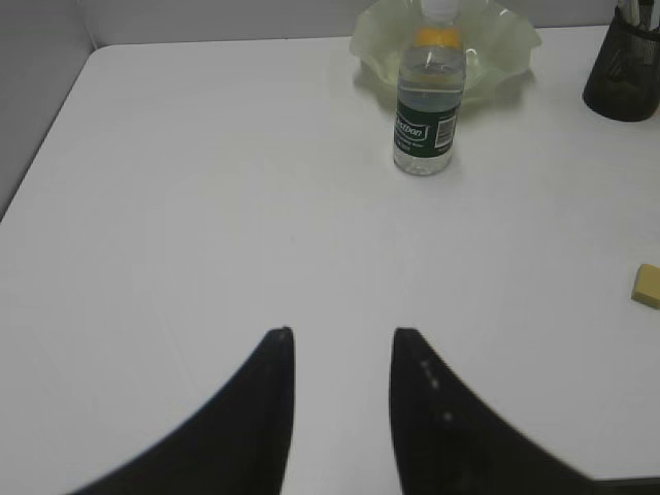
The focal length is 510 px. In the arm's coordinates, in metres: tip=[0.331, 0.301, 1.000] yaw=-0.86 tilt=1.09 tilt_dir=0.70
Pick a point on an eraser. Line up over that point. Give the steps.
Eraser: at (646, 287)
Where the gripper would land: below the image
Offset right in the image ≈ 0.246 m
Offset up in the image ≈ 0.176 m
Image right, in the arm's axes = (cos(yaw), sin(yaw)) = (cos(-0.86), sin(-0.86)) = (0.652, -0.758)
Image up, in the arm's axes = (-sin(yaw), cos(yaw)) = (0.758, 0.652)
Move = offset right * image right + offset up * image up = 0.246 * (0.652, -0.758) + 0.176 * (0.758, 0.652) = (0.294, -0.072) m
New position = tip + move = (0.331, 0.301) + (0.294, -0.072) = (0.625, 0.229) m
Distance to move = sqrt(0.294^2 + (-0.072)^2) = 0.303 m
Lined up to begin with (within 0.02 m)? 0.303 >= 0.02, so no
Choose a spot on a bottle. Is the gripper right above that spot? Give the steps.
Bottle: at (429, 98)
Where the gripper would land: below the image
Offset right in the image ≈ 0.084 m
Offset up in the image ≈ 0.320 m
Image right, in the arm's axes = (cos(yaw), sin(yaw)) = (cos(-0.86), sin(-0.86)) = (0.652, -0.758)
Image up, in the arm's axes = (-sin(yaw), cos(yaw)) = (0.758, 0.652)
Move = offset right * image right + offset up * image up = 0.084 * (0.652, -0.758) + 0.320 * (0.758, 0.652) = (0.297, 0.145) m
New position = tip + move = (0.331, 0.301) + (0.297, 0.145) = (0.628, 0.446) m
Distance to move = sqrt(0.297^2 + 0.145^2) = 0.331 m
Lined up (within 0.02 m)? 0.331 >= 0.02, so no
